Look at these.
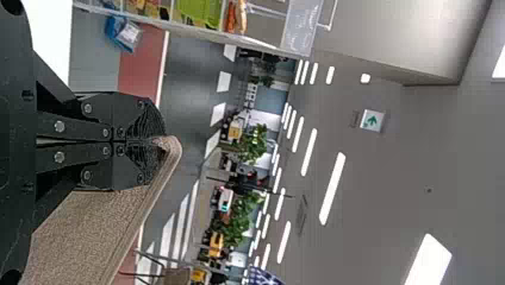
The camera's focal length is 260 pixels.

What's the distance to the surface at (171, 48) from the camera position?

10.5 ft

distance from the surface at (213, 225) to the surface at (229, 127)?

13.2 ft

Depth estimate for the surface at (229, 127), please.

30.4 ft

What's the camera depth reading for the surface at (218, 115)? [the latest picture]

25.5 ft

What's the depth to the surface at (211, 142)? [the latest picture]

24.6 ft

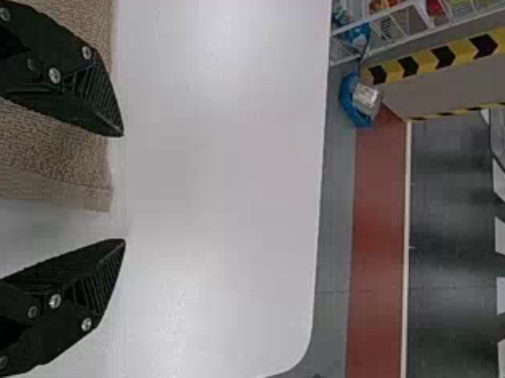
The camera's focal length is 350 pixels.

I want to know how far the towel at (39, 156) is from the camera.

0.6 ft

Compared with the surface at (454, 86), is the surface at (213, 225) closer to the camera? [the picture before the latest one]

nope

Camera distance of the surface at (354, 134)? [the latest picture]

7.3 ft

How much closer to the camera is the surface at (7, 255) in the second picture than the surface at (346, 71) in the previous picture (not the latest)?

16.1 ft

